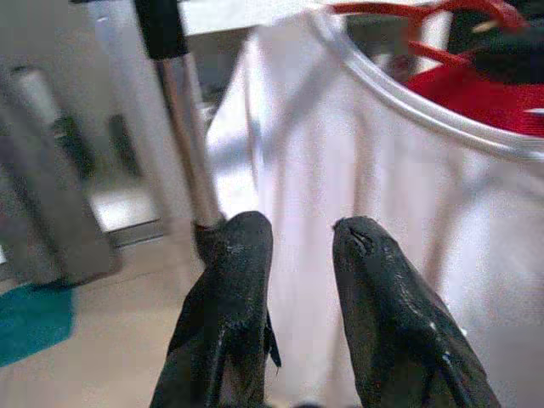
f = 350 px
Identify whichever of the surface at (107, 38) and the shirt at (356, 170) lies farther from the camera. The surface at (107, 38).
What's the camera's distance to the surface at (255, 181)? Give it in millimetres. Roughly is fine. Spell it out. Three hundred thirty millimetres.
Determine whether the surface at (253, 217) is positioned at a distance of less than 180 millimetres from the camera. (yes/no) Yes.
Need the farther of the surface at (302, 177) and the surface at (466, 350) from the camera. The surface at (302, 177).
